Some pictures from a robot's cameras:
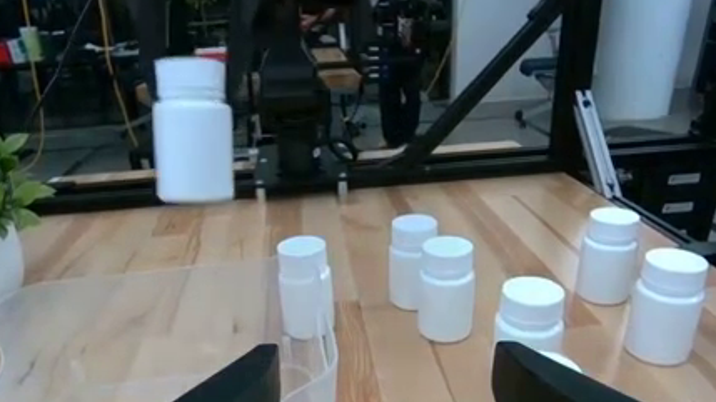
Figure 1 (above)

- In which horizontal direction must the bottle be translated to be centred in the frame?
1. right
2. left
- 2. left
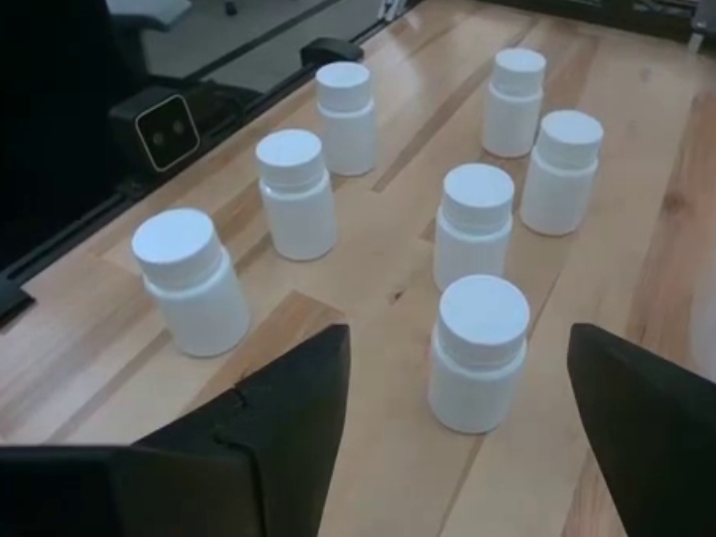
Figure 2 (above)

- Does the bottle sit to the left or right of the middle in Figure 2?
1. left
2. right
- 1. left
